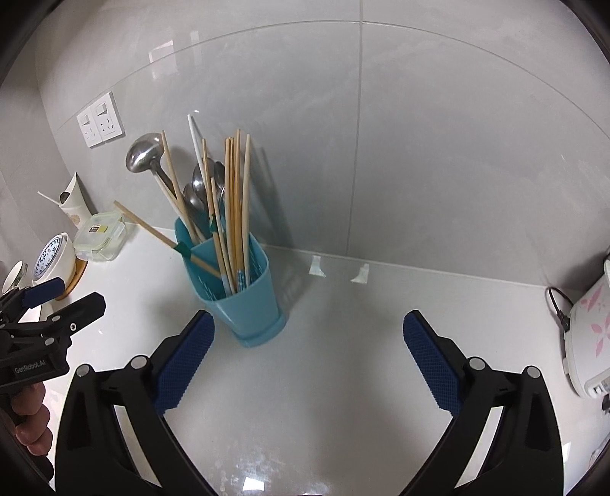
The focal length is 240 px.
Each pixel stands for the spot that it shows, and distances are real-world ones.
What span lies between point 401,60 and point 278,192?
0.766ft

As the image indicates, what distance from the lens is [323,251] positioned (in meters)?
0.395

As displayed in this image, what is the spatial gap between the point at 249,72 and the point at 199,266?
230 millimetres

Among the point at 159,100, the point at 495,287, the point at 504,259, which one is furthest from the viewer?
the point at 495,287

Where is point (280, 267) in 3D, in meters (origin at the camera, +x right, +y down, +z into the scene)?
(-0.051, 0.031, 0.388)

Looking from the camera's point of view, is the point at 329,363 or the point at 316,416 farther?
the point at 329,363

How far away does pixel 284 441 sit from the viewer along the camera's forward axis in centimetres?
21.2

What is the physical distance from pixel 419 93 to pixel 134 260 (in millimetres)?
576

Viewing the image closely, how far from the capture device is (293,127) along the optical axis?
24.2 cm

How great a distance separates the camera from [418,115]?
0.196 metres

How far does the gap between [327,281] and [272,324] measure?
11.4 centimetres

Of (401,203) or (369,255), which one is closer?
(401,203)

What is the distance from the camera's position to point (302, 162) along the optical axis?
0.909 ft

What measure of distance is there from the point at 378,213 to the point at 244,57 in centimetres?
25.9

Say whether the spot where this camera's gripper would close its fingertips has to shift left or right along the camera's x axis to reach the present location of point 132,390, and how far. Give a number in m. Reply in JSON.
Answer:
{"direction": "left", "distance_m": 0.058}

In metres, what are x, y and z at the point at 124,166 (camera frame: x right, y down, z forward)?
(-0.377, -0.164, 0.340)

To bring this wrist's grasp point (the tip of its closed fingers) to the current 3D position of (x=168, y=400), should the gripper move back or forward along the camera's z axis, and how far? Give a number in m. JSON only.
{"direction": "back", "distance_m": 0.070}

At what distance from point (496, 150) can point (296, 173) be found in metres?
0.254

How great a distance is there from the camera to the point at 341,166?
0.880 feet

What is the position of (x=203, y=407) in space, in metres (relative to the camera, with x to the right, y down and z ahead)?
(-0.143, 0.212, 0.236)

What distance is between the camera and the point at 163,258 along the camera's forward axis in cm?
40.9

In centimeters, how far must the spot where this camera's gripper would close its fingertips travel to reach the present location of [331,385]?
19.2

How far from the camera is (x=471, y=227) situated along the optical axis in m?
0.279

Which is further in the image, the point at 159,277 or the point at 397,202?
the point at 159,277

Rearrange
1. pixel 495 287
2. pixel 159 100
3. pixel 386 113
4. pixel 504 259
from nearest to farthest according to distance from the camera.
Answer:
pixel 386 113 < pixel 159 100 < pixel 504 259 < pixel 495 287

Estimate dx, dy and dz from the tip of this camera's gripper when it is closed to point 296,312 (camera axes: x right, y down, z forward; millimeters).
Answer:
(-22, 56, 204)

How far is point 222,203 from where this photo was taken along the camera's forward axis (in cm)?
29.8
